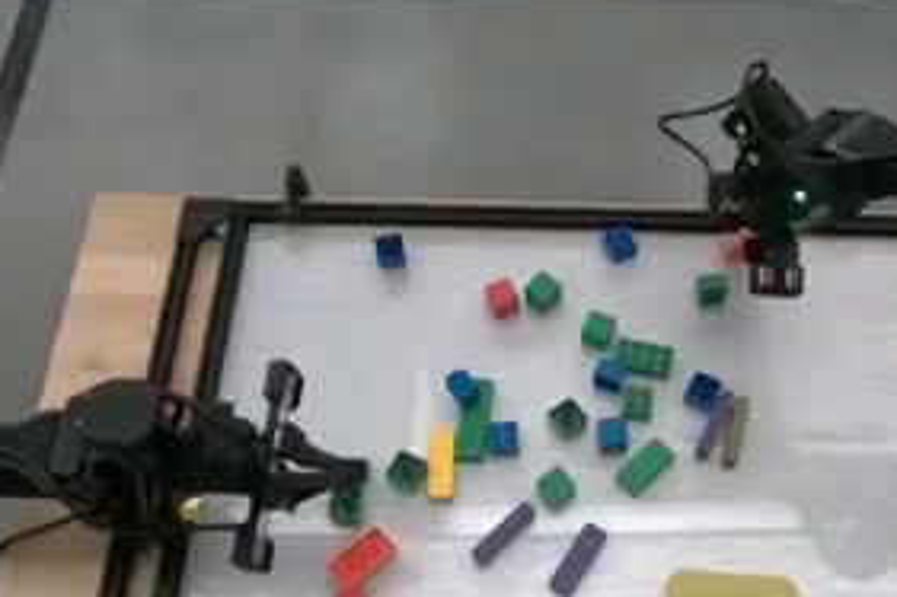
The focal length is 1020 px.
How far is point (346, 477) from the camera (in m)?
0.88
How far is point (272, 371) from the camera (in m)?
0.88
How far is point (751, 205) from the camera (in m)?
1.01
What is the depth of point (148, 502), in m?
0.93
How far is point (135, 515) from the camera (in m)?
0.93
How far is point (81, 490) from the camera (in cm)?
86.0
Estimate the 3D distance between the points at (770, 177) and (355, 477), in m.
0.49
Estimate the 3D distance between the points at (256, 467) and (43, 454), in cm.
17.7
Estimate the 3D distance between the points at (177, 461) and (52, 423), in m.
0.12
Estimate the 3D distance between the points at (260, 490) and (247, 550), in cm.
5.3
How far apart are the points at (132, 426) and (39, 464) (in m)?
0.13
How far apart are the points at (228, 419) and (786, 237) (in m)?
0.58
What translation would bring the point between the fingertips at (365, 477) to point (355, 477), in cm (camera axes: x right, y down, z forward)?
-0.7, -0.1, -0.7
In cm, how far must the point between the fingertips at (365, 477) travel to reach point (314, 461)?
4.6
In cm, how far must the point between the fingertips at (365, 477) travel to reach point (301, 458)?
5.7
